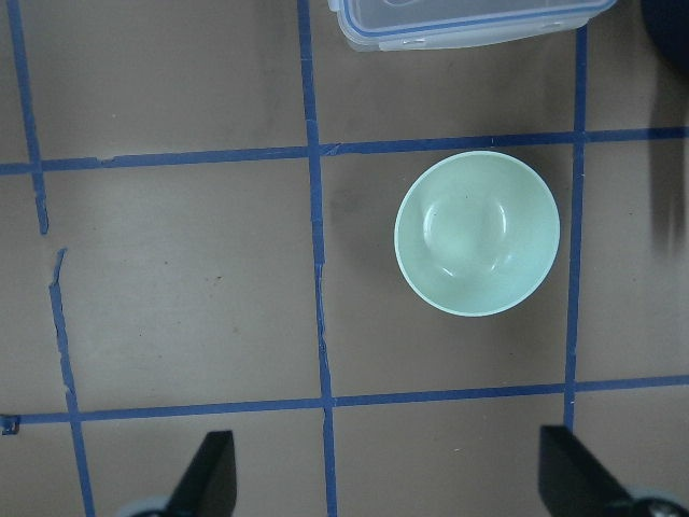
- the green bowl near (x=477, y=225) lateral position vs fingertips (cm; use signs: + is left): -10.6
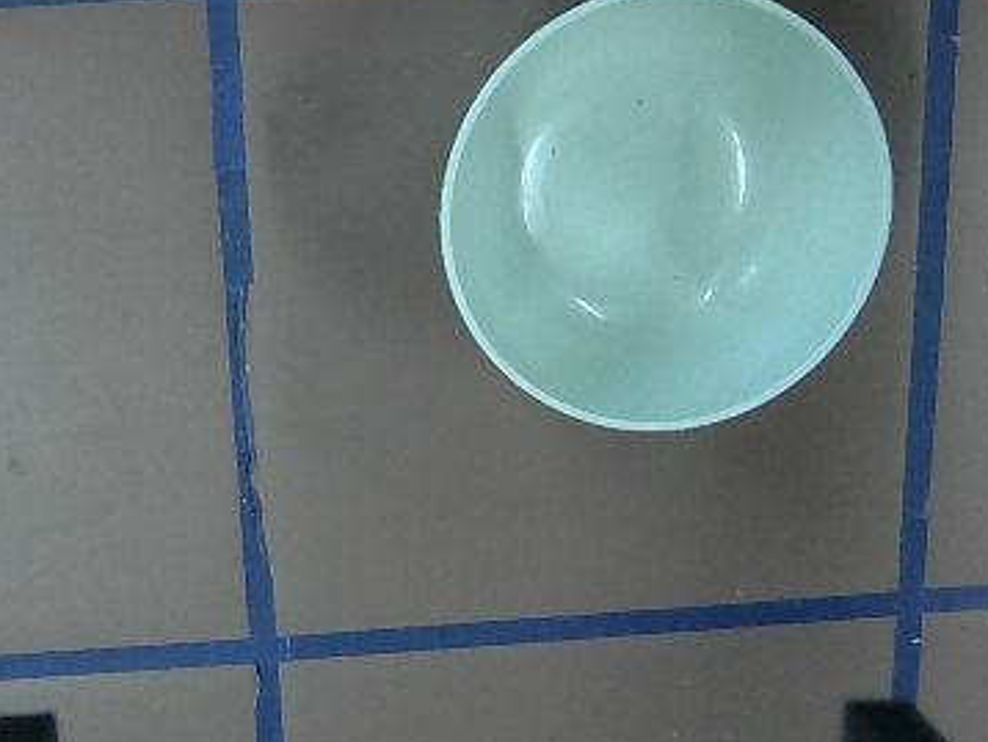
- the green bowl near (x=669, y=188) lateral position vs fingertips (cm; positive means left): -9.5
